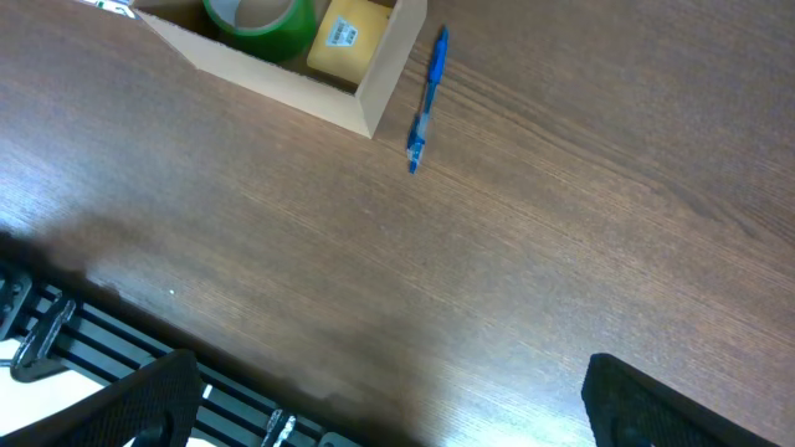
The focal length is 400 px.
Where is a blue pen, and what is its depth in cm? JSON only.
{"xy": [426, 99], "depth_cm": 38.5}
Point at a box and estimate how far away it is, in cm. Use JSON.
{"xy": [286, 81], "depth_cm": 31.6}
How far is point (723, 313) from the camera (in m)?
0.363
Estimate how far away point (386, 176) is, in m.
0.385
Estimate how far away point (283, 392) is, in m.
0.374
